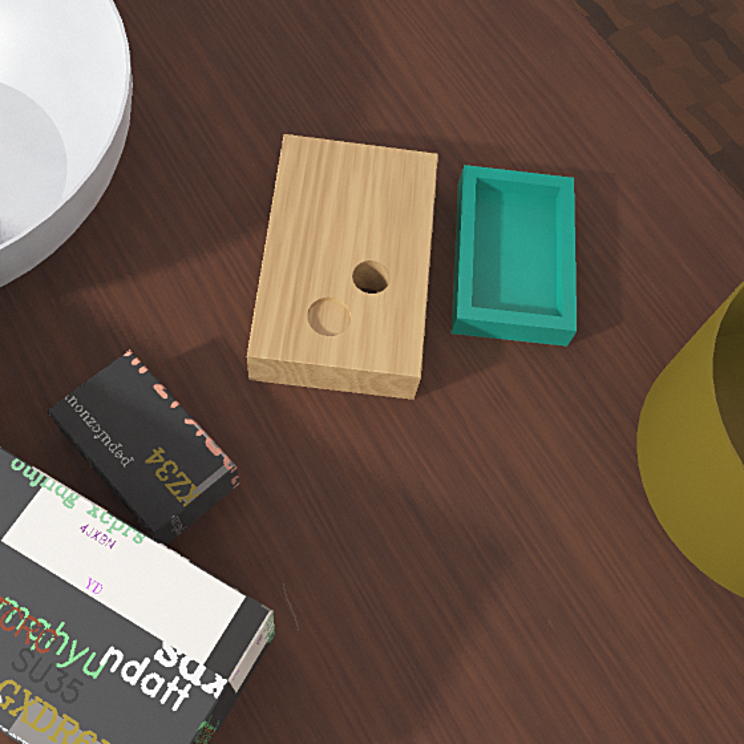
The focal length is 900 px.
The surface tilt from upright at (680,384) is 0°.
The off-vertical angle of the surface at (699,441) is 0°.
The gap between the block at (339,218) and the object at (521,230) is 15 millimeters.
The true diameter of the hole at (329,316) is 21 millimeters.
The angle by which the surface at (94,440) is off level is 0°.
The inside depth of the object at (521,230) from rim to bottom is 10 millimeters.
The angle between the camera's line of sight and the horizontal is 65°.
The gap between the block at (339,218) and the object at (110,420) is 37 millimeters.
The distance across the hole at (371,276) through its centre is 19 millimeters.
